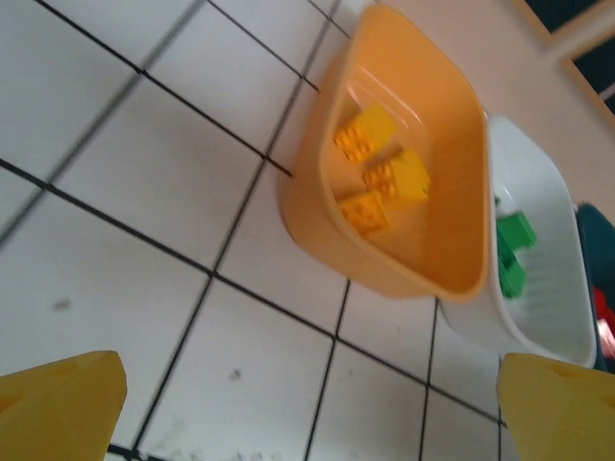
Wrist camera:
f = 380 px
For a person standing where the camera is and facing the same way, which hand, left or right, is nearer to the white tub located at x=553, y=299? Answer: right
From the viewpoint of someone looking out from the camera, is the orange tub located at x=452, y=144 on their right or left? Answer: right
Suppose someone pokes the white tub located at x=553, y=299 so it slides right in the picture; does it go away from the centre or toward the centre of the frame? Answer: away from the centre
